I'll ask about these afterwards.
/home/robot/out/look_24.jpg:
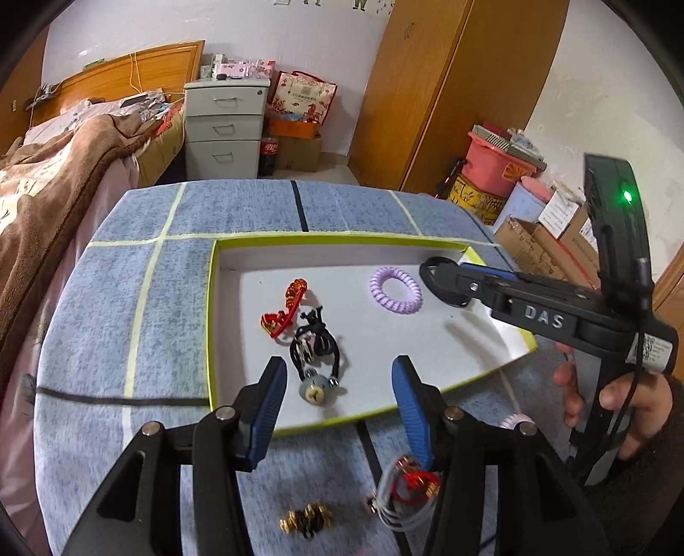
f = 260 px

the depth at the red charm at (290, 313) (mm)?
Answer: roughly 185 mm
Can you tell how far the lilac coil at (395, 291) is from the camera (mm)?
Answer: roughly 246 mm
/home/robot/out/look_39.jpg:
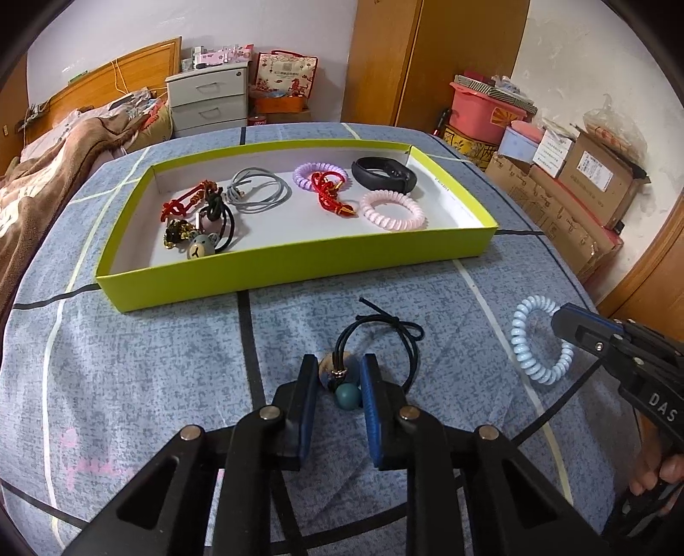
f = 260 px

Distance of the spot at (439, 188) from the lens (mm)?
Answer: roughly 230 mm
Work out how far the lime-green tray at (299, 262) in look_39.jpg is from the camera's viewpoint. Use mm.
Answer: roughly 140 mm
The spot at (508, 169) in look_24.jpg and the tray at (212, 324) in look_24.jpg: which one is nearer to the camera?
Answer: the tray at (212, 324) in look_24.jpg
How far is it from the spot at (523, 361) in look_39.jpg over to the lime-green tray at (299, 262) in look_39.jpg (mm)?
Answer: roughly 140 mm
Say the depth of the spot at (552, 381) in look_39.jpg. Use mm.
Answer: roughly 113 mm
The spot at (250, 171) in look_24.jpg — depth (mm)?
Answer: roughly 1193 mm
